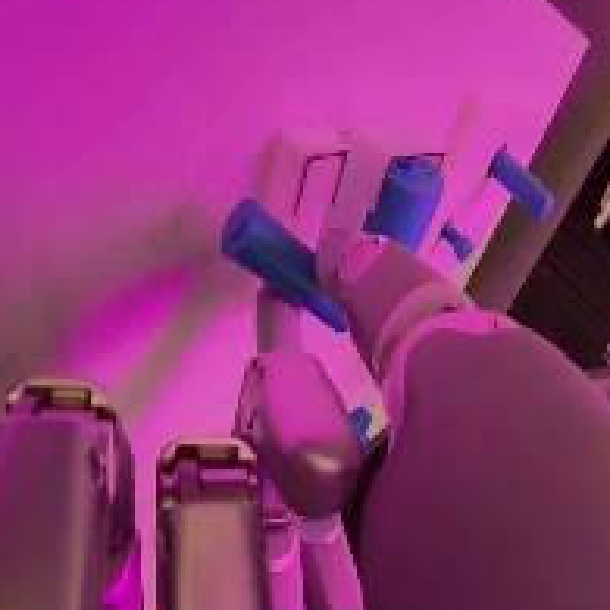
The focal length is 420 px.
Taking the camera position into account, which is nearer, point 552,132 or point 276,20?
point 276,20

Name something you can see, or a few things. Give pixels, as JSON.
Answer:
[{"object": "small blue peg", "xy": [276, 245]}]

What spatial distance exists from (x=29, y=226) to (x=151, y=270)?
40 millimetres

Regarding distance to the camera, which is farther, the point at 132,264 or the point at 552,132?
the point at 552,132

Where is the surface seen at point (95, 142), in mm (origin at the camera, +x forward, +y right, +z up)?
(93, -49, 31)

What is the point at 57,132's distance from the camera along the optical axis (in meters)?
0.085

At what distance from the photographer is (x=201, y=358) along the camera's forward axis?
16.3 centimetres

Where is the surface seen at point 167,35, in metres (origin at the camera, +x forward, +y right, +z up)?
(0.091, -0.033, 0.050)

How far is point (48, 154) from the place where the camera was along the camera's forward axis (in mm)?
85

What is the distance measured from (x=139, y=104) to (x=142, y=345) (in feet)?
0.211

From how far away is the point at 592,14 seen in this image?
24.6 centimetres

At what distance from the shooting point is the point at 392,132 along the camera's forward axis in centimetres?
15.8

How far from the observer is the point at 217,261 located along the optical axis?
0.467 ft

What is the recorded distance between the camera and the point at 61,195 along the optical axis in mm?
92

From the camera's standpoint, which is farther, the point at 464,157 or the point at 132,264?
the point at 464,157

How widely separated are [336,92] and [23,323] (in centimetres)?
10.9

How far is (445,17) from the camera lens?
0.150 meters

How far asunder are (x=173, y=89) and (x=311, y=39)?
0.142 ft
